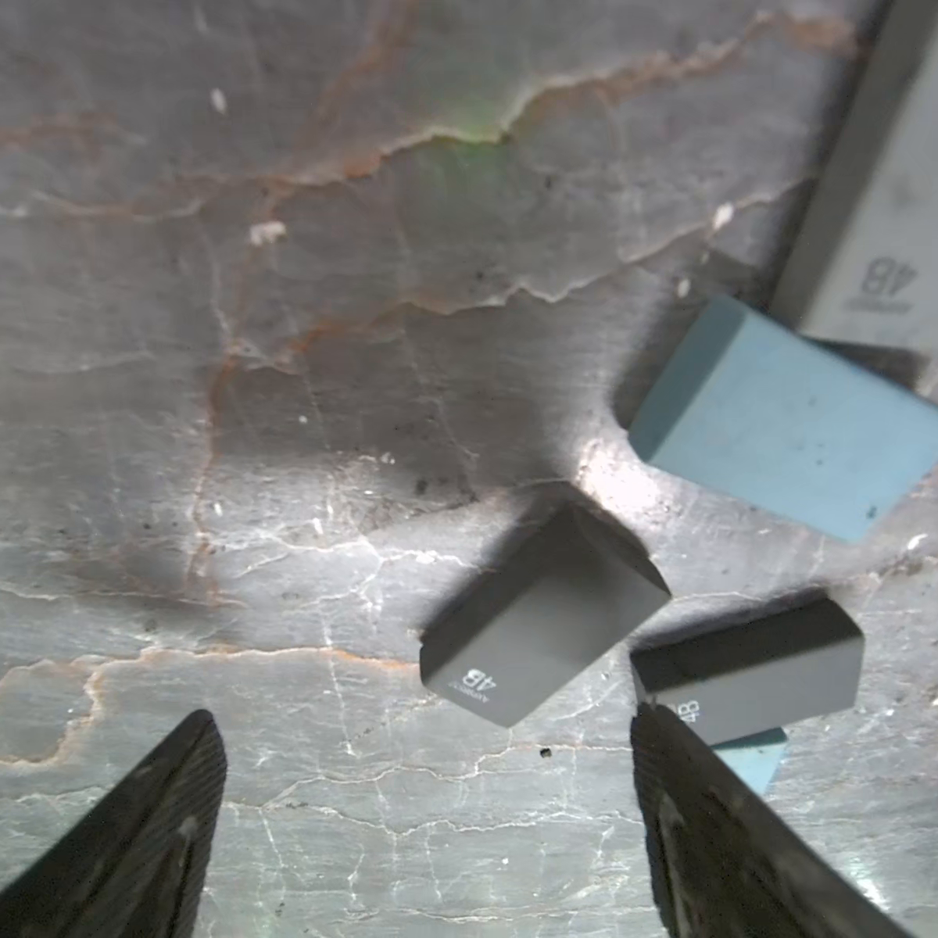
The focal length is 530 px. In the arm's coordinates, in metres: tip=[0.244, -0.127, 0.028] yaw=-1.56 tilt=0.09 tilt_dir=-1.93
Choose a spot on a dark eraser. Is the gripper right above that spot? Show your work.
Dark eraser: pixel (542, 626)
Spot straight below the gripper: (425, 695)
Offset right in the picture ≈ 0.021 m
Offset up in the picture ≈ 0.017 m
Picture right, in the arm's axes = (cos(yaw), sin(yaw)) = (cos(-1.56), sin(-1.56)) = (0.011, -1.000)
Picture up, in the arm's axes = (-sin(yaw), cos(yaw)) = (1.000, 0.011)
Move = offset right * picture right + offset up * picture up = 0.021 * (0.011, -1.000) + 0.017 * (1.000, 0.011) = (0.017, -0.021) m
New position = tip + move = (0.244, -0.127) + (0.017, -0.021) = (0.261, -0.148) m
Length of the move = sqrt(0.017^2 + (-0.021)^2) = 0.027 m
Lined up (within 0.02 m)? 0.027 >= 0.02, so no
